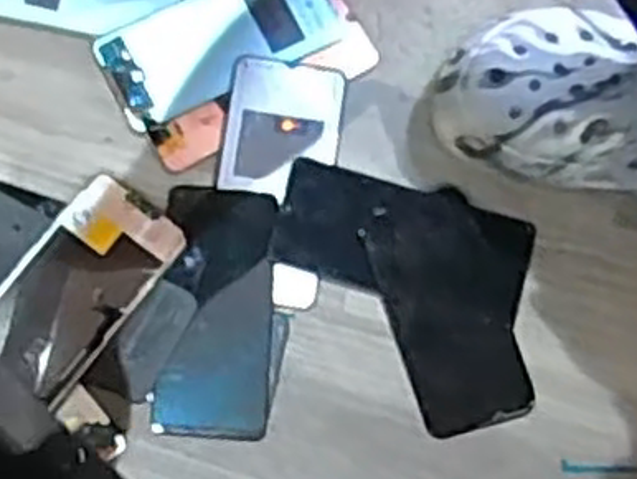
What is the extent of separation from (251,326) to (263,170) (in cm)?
10.0

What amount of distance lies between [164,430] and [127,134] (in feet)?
0.632

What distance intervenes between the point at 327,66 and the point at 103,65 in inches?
5.69

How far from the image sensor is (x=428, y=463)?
25.60 inches

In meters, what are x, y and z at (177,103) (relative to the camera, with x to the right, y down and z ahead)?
(-0.091, -0.087, 0.692)

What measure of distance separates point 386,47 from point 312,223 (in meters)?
0.134

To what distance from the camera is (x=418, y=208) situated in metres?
0.677

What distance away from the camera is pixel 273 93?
698mm

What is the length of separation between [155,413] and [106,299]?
0.248 feet

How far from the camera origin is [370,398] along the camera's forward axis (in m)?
0.659

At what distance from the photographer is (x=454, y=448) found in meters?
0.654

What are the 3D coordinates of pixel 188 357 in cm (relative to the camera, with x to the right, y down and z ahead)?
(-7.9, 7.2, 64.9)

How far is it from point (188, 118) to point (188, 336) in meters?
0.142

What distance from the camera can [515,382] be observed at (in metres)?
0.664

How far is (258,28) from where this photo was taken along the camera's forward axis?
0.704 metres

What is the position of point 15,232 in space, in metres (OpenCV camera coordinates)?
(-0.187, -0.005, 0.653)

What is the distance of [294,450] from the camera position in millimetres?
645

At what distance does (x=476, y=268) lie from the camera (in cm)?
67.7
